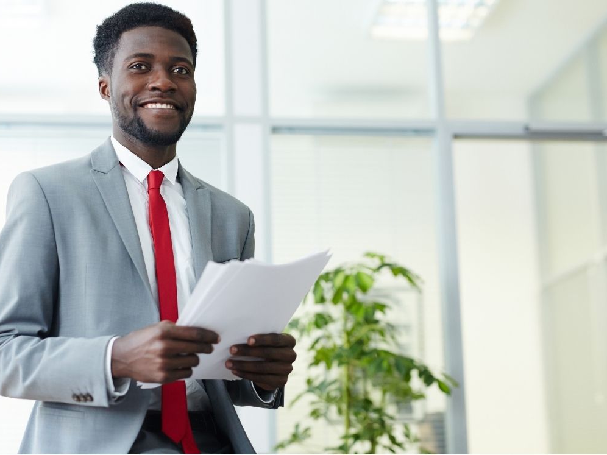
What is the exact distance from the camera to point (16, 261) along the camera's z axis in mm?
1422

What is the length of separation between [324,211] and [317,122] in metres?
0.43

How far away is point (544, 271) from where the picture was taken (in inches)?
235

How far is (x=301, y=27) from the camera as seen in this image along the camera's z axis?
4223mm

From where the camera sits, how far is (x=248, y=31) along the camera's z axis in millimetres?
4096

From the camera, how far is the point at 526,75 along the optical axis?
449 cm

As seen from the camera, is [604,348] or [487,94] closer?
[487,94]

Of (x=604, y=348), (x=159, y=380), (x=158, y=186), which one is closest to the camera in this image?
(x=159, y=380)

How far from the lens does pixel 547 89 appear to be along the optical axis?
14.7 ft

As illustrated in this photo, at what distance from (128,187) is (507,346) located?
4.40m

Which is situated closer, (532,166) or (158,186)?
(158,186)

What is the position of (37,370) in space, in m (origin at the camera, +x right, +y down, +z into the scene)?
(-0.41, 0.22, 1.32)

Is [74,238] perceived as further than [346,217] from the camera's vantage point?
No

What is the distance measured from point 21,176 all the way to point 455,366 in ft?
9.20

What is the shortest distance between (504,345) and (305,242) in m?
2.21

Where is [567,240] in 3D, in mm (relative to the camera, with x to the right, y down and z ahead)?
(1785, 91, 5831)

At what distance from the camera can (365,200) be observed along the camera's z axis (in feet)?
13.5

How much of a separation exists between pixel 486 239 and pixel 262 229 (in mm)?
2196

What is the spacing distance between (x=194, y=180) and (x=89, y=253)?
0.34 m

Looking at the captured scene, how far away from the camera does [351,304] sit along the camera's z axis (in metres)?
3.65

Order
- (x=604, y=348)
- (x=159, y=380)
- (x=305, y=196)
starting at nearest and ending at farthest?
(x=159, y=380), (x=305, y=196), (x=604, y=348)

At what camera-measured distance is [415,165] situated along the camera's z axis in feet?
13.6

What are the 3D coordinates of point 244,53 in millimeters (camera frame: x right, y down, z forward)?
(-278, -825, 4072)
